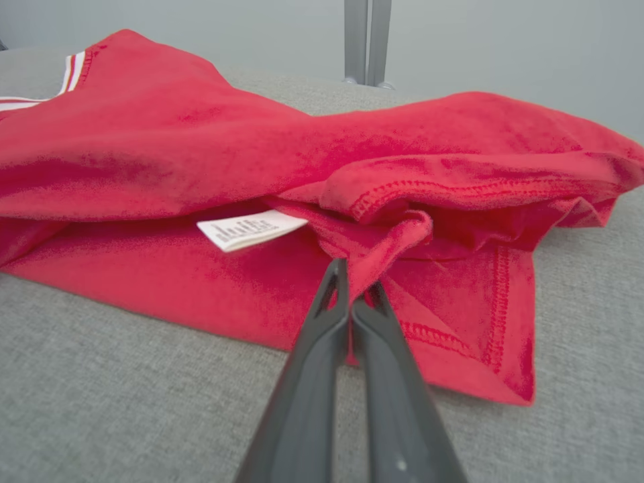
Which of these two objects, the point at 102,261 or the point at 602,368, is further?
the point at 102,261

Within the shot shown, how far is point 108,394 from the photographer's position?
0.12 m

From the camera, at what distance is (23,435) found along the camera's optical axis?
11.7 cm

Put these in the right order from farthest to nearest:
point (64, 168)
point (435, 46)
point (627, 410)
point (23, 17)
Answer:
point (23, 17), point (435, 46), point (64, 168), point (627, 410)

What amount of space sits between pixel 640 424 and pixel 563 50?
1.787 ft

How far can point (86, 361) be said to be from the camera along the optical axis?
0.13 metres

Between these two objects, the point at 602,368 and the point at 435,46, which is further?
the point at 435,46

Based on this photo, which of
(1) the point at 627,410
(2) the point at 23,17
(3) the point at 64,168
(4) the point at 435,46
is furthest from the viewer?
(2) the point at 23,17

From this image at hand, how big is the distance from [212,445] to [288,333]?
1.73 inches

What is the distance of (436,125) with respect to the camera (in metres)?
0.14

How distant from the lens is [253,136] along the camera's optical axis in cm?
14.3

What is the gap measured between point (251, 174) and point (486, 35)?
20.60 inches

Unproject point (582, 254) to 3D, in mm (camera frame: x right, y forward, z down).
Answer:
(128, 155, 6)

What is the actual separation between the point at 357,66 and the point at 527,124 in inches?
20.53

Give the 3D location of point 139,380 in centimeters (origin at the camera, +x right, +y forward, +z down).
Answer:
(-6.8, 12.6, 5.2)

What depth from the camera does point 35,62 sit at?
0.36 metres

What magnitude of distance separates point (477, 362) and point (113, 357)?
13.8 cm

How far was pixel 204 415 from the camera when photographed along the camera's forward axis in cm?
11.7

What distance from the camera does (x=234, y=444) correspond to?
0.364 ft

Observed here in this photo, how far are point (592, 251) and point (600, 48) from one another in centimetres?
47.2

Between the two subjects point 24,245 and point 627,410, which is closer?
point 627,410

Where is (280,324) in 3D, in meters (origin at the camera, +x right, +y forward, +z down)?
(-0.016, 0.133, 0.033)

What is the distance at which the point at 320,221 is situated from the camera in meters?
0.13
